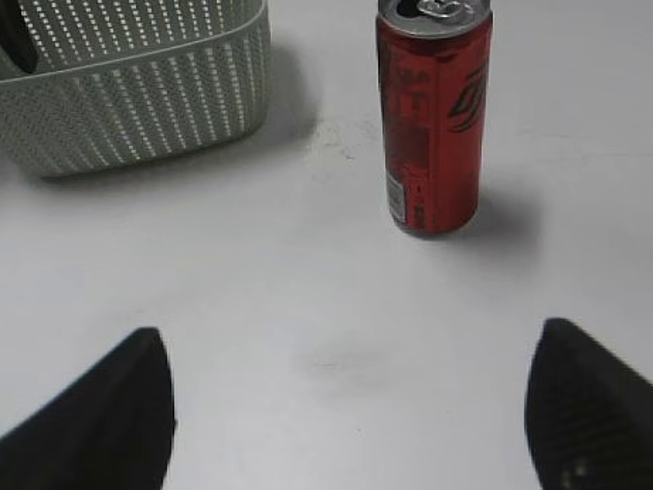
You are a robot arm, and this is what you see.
Input: how far between the can seen at x=434, y=105 and pixel x=652, y=302
Tell me briefly. It may not be in the frame, in which case answer "None".
Output: Straight line: 15.5 cm.
Input: Can the camera see the tape right now? (Y/N)
Output: N.
